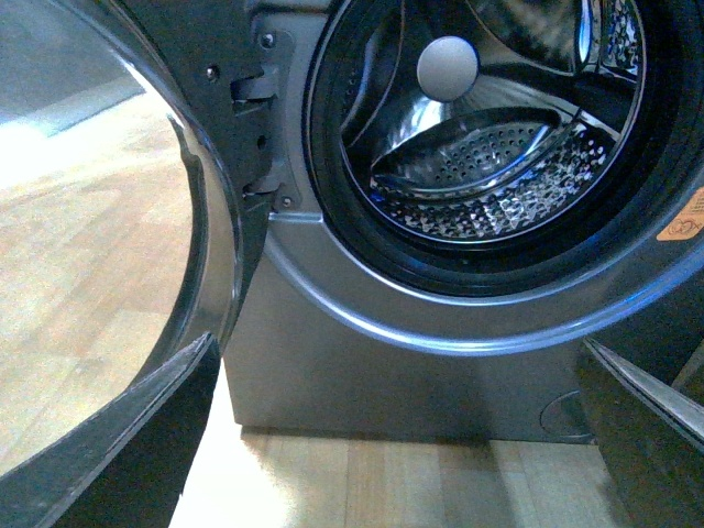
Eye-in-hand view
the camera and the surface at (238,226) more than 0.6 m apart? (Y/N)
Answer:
N.
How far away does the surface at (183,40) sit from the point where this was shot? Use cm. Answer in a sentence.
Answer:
Relative to the camera, the surface at (183,40) sits at a depth of 26.7 cm.
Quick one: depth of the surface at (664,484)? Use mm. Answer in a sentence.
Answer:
The distance from the camera to the surface at (664,484) is 74 mm.
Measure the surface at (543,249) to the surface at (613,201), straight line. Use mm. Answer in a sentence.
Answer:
The surface at (613,201) lies at a distance from the surface at (543,249) of about 87 mm.
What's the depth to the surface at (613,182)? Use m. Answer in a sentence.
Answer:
The distance from the camera to the surface at (613,182) is 0.474 m.
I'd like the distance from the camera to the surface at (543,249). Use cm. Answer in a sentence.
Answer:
In camera coordinates, the surface at (543,249) has a depth of 51.8 cm.
